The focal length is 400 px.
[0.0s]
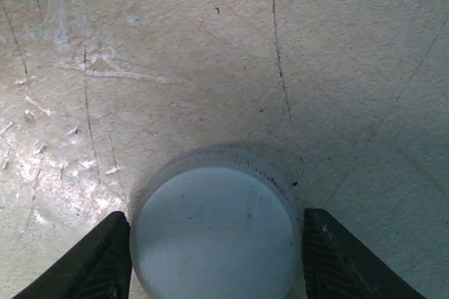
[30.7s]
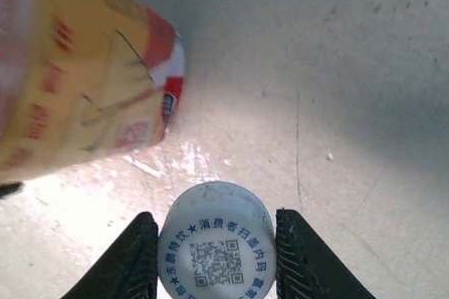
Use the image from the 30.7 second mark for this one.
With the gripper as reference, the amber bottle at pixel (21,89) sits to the left.
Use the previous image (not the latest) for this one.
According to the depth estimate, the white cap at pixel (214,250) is 86 millimetres from the camera.
